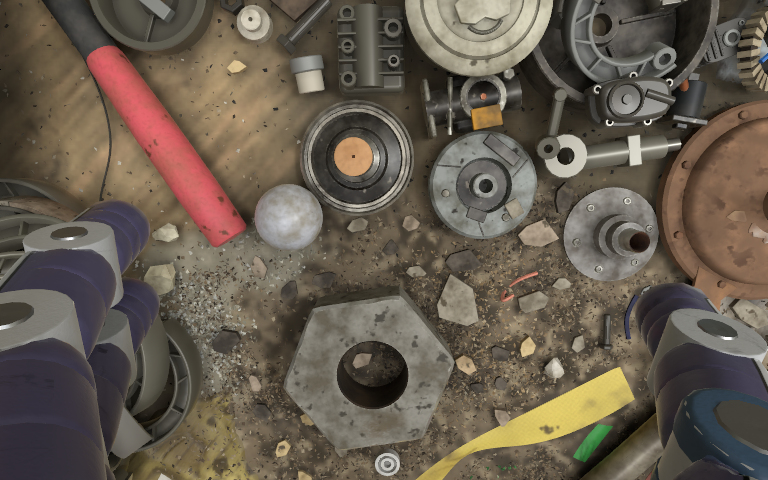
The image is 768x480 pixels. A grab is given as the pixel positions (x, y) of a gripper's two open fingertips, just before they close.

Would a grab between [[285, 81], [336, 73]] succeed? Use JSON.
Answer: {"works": true}

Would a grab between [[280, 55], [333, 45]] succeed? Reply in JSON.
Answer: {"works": false, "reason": "slips"}

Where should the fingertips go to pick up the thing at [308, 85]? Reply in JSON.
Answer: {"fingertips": [[284, 82], [337, 74]]}

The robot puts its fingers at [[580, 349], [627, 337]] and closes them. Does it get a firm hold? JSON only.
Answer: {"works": true}

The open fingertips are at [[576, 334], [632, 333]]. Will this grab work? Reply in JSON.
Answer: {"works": true}

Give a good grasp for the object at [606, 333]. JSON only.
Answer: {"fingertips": [[591, 330], [618, 329]]}

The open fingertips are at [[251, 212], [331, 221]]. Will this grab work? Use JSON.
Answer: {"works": true}

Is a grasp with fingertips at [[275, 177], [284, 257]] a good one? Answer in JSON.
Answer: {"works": true}

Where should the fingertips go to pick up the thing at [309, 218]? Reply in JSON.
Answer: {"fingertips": [[273, 175], [308, 257]]}

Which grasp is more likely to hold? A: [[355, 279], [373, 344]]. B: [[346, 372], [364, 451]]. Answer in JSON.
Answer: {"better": "A", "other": "finger_hits_object"}

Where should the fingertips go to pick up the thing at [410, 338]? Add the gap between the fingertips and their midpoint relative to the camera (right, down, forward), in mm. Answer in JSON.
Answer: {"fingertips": [[282, 353], [355, 360]], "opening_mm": 73, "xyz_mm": [-65, 116, 459]}

